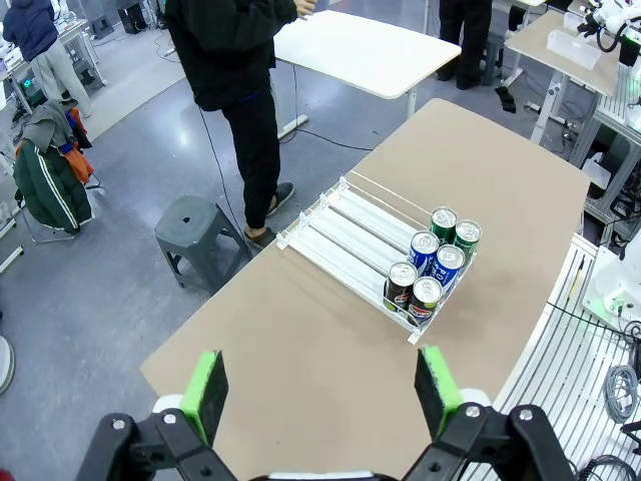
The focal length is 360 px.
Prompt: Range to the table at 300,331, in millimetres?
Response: 706mm

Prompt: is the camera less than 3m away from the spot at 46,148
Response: yep

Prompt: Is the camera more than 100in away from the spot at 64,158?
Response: nope

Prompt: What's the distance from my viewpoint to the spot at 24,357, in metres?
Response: 1.548m

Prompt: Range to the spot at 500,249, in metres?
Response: 0.775m

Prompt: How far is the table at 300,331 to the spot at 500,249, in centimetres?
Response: 49.2cm

